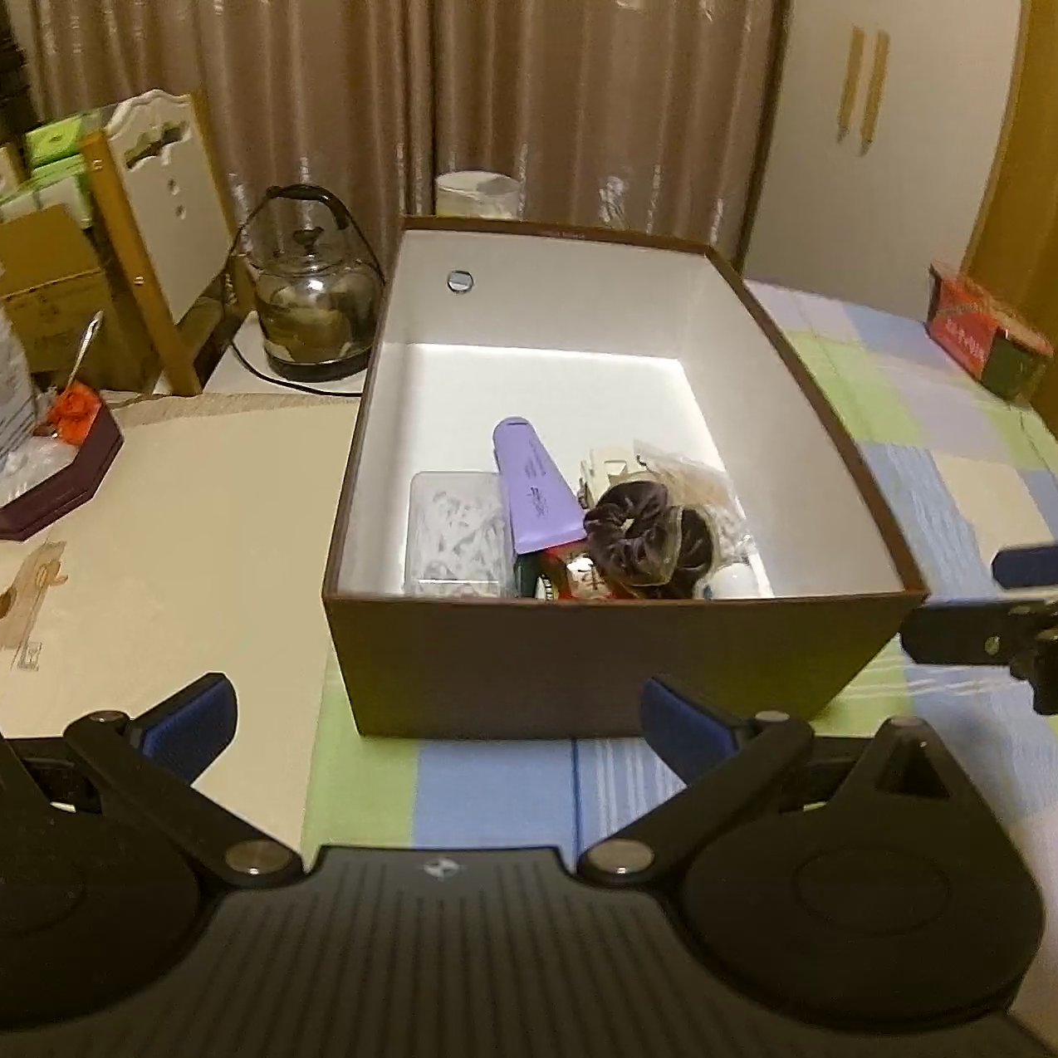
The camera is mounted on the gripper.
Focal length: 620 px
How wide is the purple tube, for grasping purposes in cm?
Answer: 3.5 cm
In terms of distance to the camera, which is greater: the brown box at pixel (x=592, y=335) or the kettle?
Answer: The kettle
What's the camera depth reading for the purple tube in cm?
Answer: 34.7 cm
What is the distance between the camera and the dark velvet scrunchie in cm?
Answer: 30.6 cm
